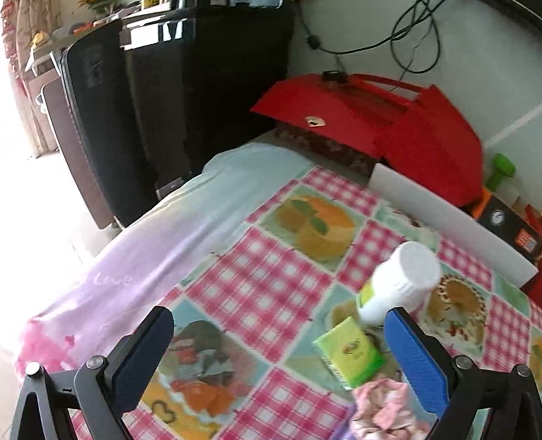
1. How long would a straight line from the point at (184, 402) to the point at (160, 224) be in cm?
22.1 cm.
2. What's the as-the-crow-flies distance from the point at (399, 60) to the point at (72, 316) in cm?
81.6 cm.
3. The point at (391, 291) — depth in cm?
19.6 cm.
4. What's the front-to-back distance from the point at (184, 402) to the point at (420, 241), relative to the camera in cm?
15.2 cm.
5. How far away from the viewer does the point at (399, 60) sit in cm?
49.1 cm.
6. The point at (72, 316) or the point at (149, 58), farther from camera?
The point at (149, 58).
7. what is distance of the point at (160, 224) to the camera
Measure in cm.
31.3 cm.
